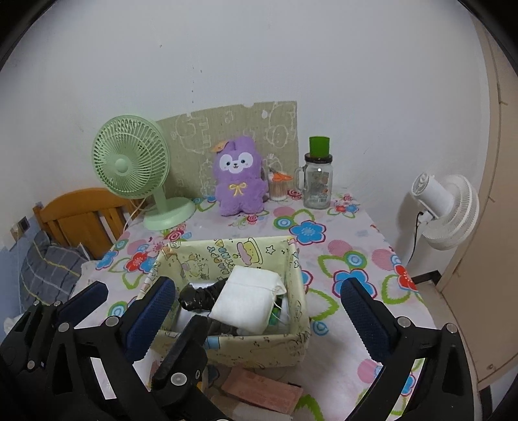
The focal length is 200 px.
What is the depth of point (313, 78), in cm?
44.7
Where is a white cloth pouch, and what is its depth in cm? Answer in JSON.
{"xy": [245, 301], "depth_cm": 22.4}
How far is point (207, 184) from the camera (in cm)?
63.1
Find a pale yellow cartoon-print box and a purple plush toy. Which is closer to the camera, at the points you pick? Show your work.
Pale yellow cartoon-print box: at (186, 262), depth ≈ 29.6 cm
Purple plush toy: at (242, 189), depth ≈ 49.6 cm
Depths: 29.6 < 49.6
Closer: pale yellow cartoon-print box
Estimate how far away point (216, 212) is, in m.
0.549
